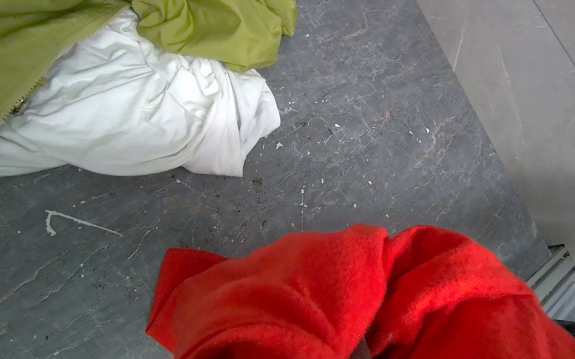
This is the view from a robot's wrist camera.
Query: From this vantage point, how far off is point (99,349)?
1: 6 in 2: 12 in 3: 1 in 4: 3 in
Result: 2
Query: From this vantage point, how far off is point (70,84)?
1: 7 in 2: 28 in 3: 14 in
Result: 3
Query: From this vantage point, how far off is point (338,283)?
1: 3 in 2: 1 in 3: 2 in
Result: 1
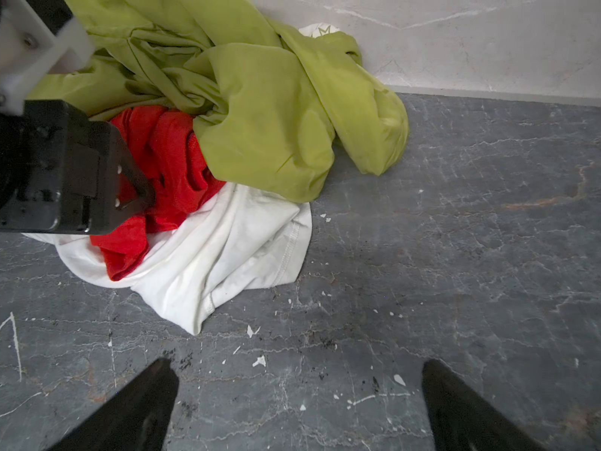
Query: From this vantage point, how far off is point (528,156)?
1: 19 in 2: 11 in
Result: 2
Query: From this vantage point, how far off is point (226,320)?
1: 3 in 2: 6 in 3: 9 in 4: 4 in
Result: 3
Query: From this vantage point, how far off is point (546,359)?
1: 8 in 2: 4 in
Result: 1
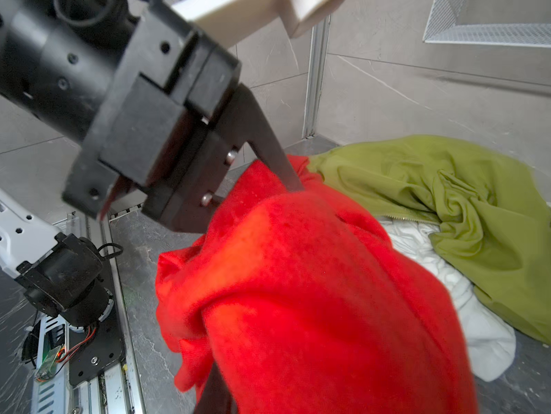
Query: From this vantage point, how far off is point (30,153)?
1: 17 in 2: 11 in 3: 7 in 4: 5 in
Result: 1
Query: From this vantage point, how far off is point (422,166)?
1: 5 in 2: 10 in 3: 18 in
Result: 3
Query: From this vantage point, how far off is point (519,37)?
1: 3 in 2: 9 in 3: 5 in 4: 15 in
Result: 4
